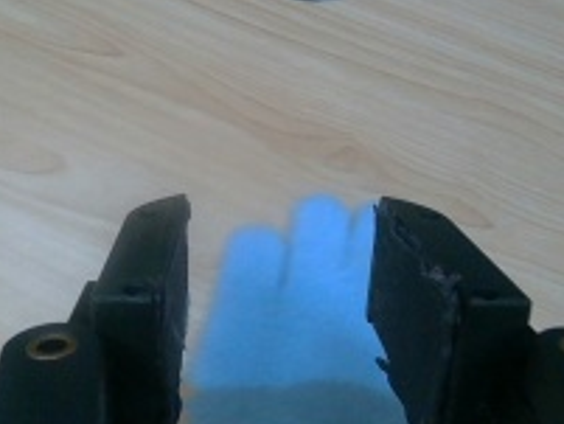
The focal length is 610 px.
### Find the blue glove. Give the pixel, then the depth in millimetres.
<287, 349>, 177 millimeters

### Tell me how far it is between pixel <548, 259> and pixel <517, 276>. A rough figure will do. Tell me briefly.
Estimated: 15 millimeters.

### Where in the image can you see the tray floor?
I don't see the tray floor anywhere in the frame.

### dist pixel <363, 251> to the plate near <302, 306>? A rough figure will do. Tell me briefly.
There isn't a plate in this view.

